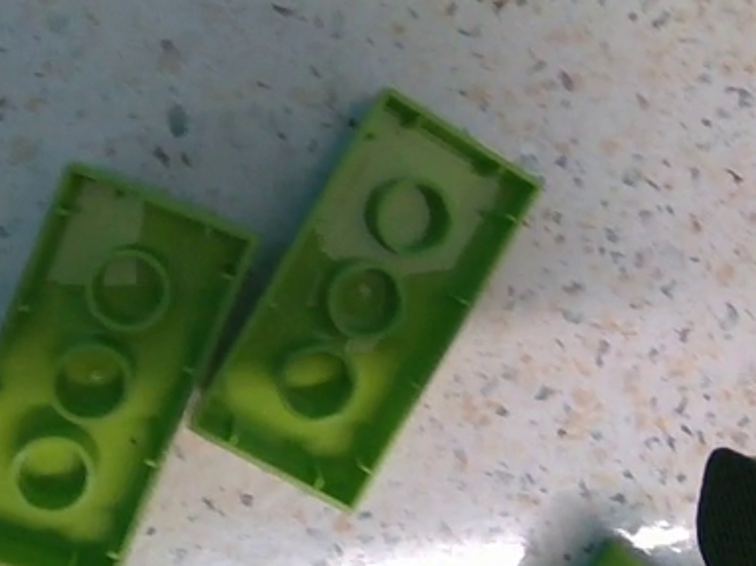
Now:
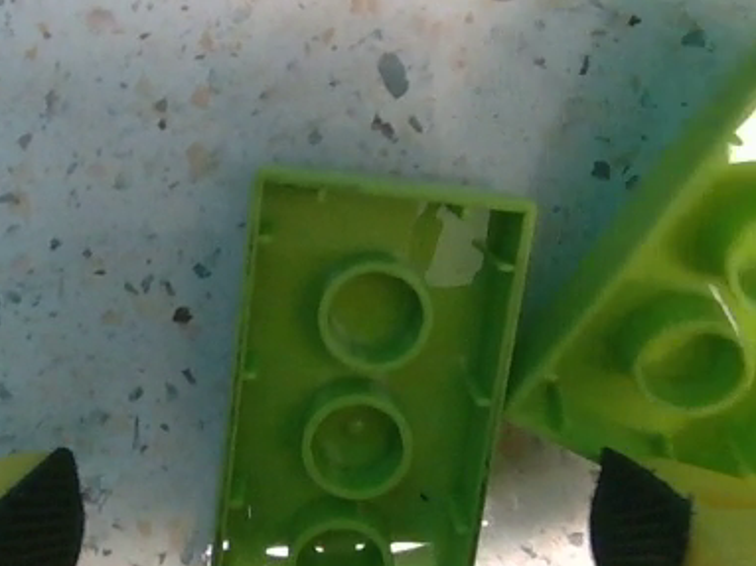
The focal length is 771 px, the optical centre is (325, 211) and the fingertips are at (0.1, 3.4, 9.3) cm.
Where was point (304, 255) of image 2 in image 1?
[87, 232]
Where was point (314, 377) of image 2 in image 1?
[73, 323]
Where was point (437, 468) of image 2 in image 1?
[146, 417]
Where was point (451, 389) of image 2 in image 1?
[170, 357]
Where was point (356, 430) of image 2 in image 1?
[93, 373]
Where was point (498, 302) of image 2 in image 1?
[215, 300]
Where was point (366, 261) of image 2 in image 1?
[131, 247]
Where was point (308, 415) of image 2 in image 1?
[58, 350]
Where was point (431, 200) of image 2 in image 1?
[186, 215]
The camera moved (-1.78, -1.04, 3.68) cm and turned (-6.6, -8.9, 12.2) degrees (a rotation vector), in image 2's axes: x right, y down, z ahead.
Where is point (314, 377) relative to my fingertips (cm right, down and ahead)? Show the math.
Match in image 1: (73, 323)
Lens distortion: small
With the camera's turn undone = (73, 323) rotated by (6.6, 8.9, -12.2) degrees = (220, 267)
Parallax in y = 267 - 377 = -110 px
Pixels from centre = 267 - 211 = 56 px
Depth = (focal length * move down - pixels from centre * move ahead) / parallax = (771 * (-1.04) - 56 * 3.68) / (-110) = (-801.84 - 206.08) / (-110) = -1007.92 / (-110) = 9.2 cm
Right of the camera = (x - centre x) * depth / focal length = (314 - 325) * 9.2 / 771 = -0.1 cm
Down from the camera = (y - centre y) * depth / focal length = (377 - 211) * 9.2 / 771 = 2.0 cm
From the fingertips = (right, down, depth) - fingertips = (-0.1, 2.0, 9.2) - (0.1, 3.4, 9.3) = (-0.2, -1.4, -0.1) cm
Is that point where the fingertips would close? maybe
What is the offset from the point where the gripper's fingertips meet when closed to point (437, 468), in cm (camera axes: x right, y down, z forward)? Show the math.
Match in image 1: (146, 417)
Lens distortion: small
With the camera's turn undone = (146, 417) rotated by (6.6, 8.9, -12.2) degrees = (307, 341)
Parallax in x = 307 - 437 = -130 px
Pixels from centre = 307 - 325 = -18 px
Depth = (focal length * move right - pixels from centre * move ahead) / parallax = (771 * (-1.78) - (-18) * 3.68) / (-130) = (-1372.38 - (-66.24)) / (-130) = -1306.14 / (-130) = 10.0 cm
Right of the camera = (x - centre x) * depth / focal length = (437 - 325) * 10.0 / 771 = 1.5 cm
Down from the camera = (y - centre y) * depth / focal length = (468 - 211) * 10.0 / 771 = 3.3 cm
From the fingertips = (right, down, depth) - fingertips = (1.5, 3.3, 10.0) - (0.1, 3.4, 9.3) = (1.4, -0.1, 0.7) cm
Is that point where the fingertips would close? maybe
